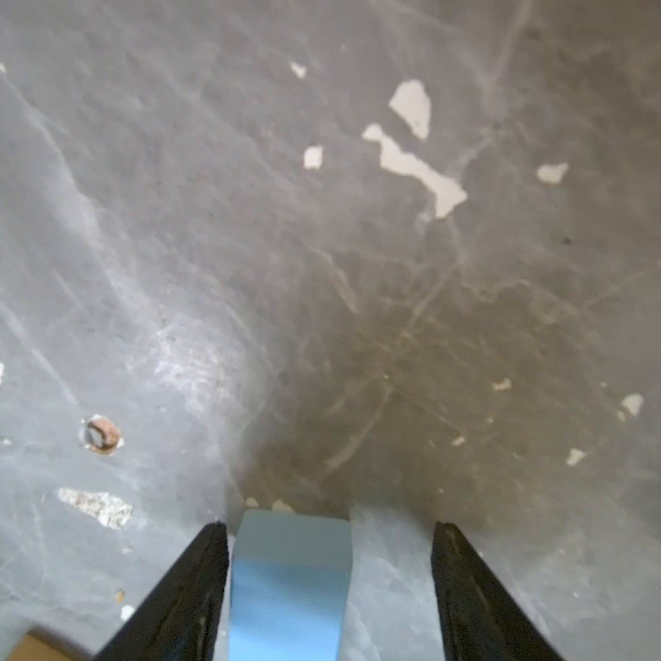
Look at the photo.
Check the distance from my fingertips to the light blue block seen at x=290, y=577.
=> roughly 0.5 in
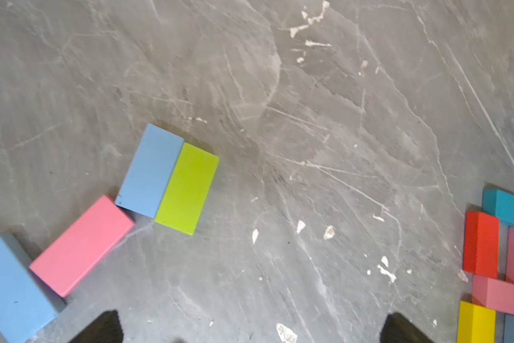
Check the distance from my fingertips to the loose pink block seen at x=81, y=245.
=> roughly 5.5 in
